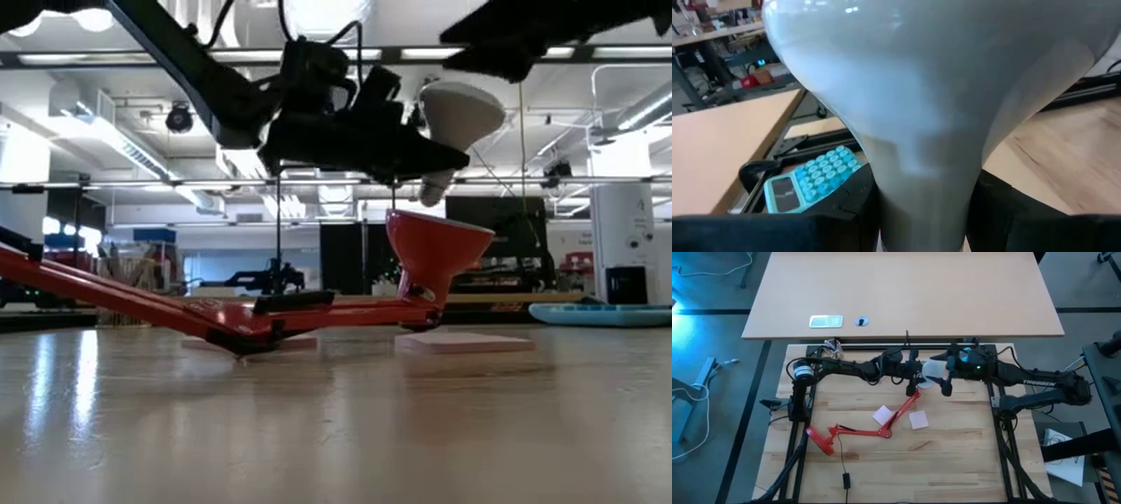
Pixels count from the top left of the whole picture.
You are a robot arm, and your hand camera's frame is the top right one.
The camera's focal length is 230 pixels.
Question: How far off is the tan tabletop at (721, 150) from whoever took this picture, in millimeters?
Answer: 543 millimeters.

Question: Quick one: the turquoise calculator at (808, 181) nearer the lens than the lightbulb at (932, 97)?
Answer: Nope.

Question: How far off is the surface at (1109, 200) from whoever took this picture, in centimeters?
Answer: 27.6 centimeters.

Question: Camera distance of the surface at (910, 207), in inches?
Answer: 2.9 inches.

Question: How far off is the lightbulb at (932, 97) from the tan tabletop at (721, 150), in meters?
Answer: 0.658 meters.

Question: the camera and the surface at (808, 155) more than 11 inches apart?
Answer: Yep.

